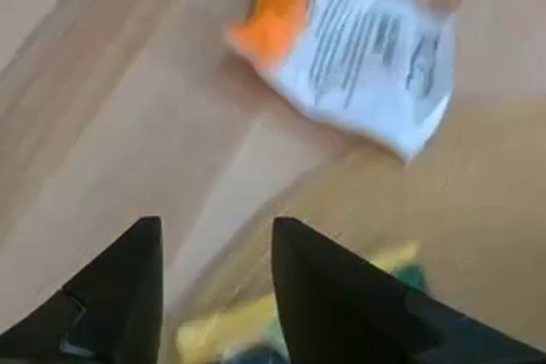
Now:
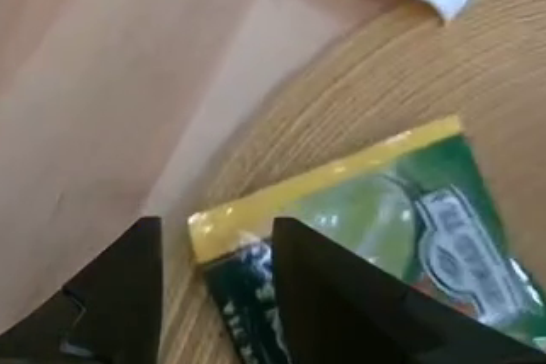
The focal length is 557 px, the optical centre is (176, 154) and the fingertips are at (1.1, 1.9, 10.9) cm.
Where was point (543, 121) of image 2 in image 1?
[492, 249]
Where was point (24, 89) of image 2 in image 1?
[46, 204]
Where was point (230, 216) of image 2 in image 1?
[215, 328]
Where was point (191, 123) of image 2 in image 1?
[186, 240]
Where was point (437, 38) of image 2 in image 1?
[400, 173]
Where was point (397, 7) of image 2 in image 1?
[365, 145]
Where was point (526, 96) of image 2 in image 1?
[477, 226]
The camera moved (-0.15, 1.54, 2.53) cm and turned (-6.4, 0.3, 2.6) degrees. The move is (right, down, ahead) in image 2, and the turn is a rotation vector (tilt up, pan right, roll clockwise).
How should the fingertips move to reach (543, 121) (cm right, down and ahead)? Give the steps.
Match in image 1: (492, 249)
Lens distortion: small
Corrected for the turn = (492, 249) rotated by (6.4, -0.3, -2.6) degrees = (487, 172)
Disparity in x = 487 − 543 = -56 px
Pixels from centre = 487 − 176 = 311 px
Depth = (focal length × move right − pixels from centre × move ahead) / disparity = (557 × (-0.15) − 311 × 2.53) / (-56) = (-83.55 − 786.83) / (-56) = -870.38 / (-56) = 15.5 cm
Right of the camera = (x − centre x) × depth / focal length = (543 − 176) × 15.5 / 557 = 10.2 cm
Down from the camera = (y − centre y) × depth / focal length = (121 − 154) × 15.5 / 557 = -0.9 cm
Offset = (right, down, depth) − fingertips = (10.2, -0.9, 15.5) − (1.1, 1.9, 10.9) = (9.1, -2.8, 4.6) cm
If I closed now, would that point be between the fingertips? no
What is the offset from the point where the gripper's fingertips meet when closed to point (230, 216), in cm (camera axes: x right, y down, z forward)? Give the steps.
Match in image 1: (215, 328)
Lens distortion: small
Corrected for the turn = (215, 328) rotated by (6.4, -0.3, -2.6) degrees = (217, 260)
Disparity in y = 260 − 216 = 44 px
Pixels from centre = 260 − 154 = 106 px
Depth = (focal length × move down − pixels from centre × move ahead) / disparity = (557 × 1.54 − 106 × 2.53) / 44 = (857.78 − 268.18) / 44 = 589.6 / 44 = 13.4 cm
Right of the camera = (x − centre x) × depth / focal length = (230 − 176) × 13.4 / 557 = 1.3 cm
Down from the camera = (y − centre y) × depth / focal length = (216 − 154) × 13.4 / 557 = 1.5 cm
Offset = (right, down, depth) − fingertips = (1.3, 1.5, 13.4) − (1.1, 1.9, 10.9) = (0.2, -0.4, 2.5) cm
If I closed now, would that point be between the fingertips? no
